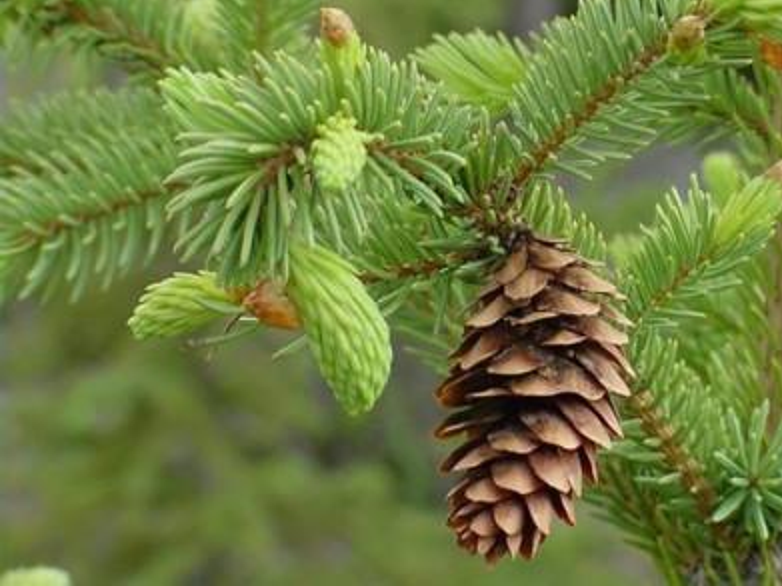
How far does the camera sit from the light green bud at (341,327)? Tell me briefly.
Close to 12.8 inches.

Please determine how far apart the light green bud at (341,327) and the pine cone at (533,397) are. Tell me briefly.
Roughly 1.7 inches.

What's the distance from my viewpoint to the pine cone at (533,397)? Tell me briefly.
Maybe 14.0 inches.

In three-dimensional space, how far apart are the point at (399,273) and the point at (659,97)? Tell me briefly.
Looks like 2.0 inches.

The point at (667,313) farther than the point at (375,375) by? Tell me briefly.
Around 2.1 inches deeper.

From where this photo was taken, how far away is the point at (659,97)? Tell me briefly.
14.4 inches from the camera.

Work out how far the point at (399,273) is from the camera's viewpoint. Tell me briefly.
14.7 inches, roughly.

